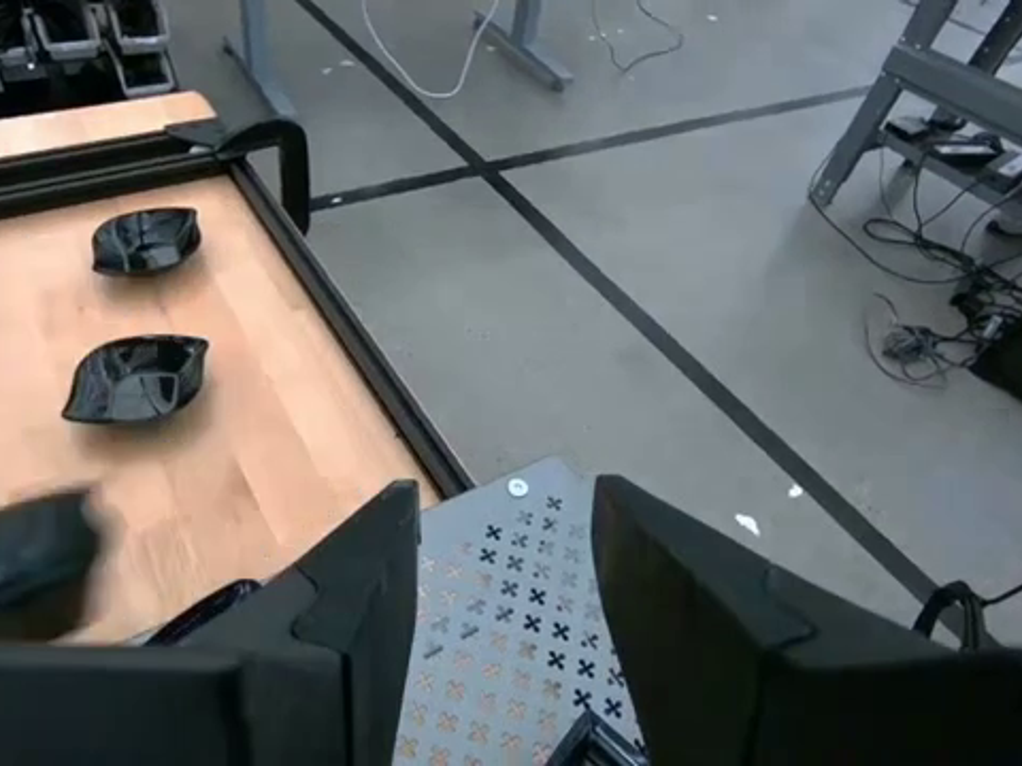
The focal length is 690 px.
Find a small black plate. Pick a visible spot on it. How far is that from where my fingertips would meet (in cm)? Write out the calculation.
Where the fingertips would meet: pixel (500, 504), depth ~ 10.9 cm
Small black plate: pixel (139, 375), depth ~ 49.4 cm
Forward = object depth - fingertip depth = 49.4 - 10.9 = 38.5 cm
Right of the fingertips ~ -22.2 cm
Down from the fingertips ~ -2.7 cm
Straight-line distance = sqrt(forward**2 + right**2 + down**2) = sqrt(38.5**2 + (-22.2)**2 + (-2.7)**2) = 44.5 cm
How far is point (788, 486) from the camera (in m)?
1.58
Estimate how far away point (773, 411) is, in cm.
173.3
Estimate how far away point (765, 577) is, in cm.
7.1
